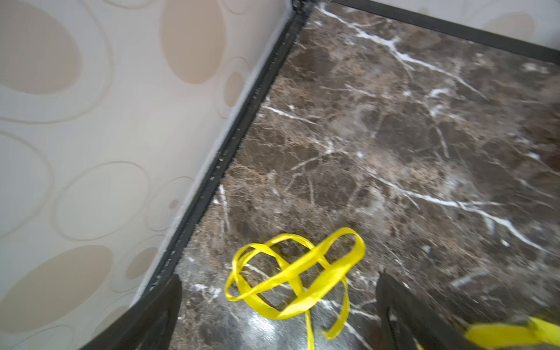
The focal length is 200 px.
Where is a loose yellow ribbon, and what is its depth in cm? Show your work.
Location: (291, 273)
Opposite edges: (232, 263), (348, 294)
Span in pixels = sqrt((348 - 232)**2 + (294 - 263)**2) = 120 px
Actual span ~ 16.8 cm
Depth = focal length * actual span / span in pixels = 200 * 16.8 / 120 = 28.0 cm
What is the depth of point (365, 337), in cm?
24.6
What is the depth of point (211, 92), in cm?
31.6
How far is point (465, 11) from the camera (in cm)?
28.2
